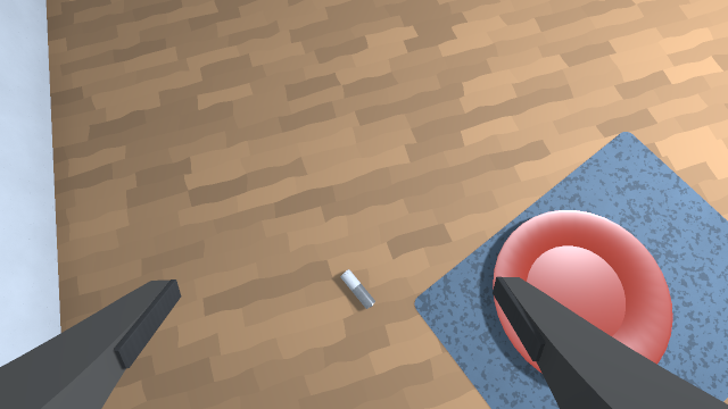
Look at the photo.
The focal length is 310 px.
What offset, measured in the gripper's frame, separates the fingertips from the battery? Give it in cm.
0.7 cm right / 17.9 cm down / 21.3 cm forward.

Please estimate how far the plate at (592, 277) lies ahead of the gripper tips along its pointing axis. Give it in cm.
~21.6 cm.

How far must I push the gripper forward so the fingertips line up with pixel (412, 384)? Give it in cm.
~15.3 cm.

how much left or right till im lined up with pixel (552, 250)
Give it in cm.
25.0 cm right.

